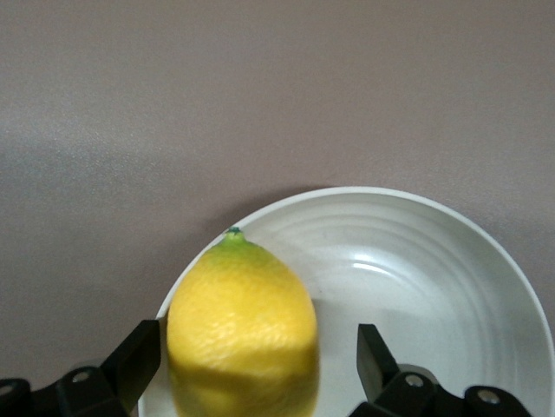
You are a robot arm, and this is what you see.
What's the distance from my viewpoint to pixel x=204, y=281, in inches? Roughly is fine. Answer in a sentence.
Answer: Seen from the camera, pixel x=204, y=281 lies at a depth of 5 in.
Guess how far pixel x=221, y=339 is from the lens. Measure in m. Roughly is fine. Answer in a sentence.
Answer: In camera coordinates, pixel x=221, y=339 has a depth of 0.11 m.
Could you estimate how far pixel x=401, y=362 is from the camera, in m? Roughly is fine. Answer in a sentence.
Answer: The estimated depth of pixel x=401, y=362 from the camera is 0.17 m.
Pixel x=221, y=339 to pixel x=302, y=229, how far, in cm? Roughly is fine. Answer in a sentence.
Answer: The vector from pixel x=221, y=339 to pixel x=302, y=229 has a length of 7 cm.
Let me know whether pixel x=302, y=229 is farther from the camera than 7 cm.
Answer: Yes
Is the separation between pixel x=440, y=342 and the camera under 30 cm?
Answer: Yes
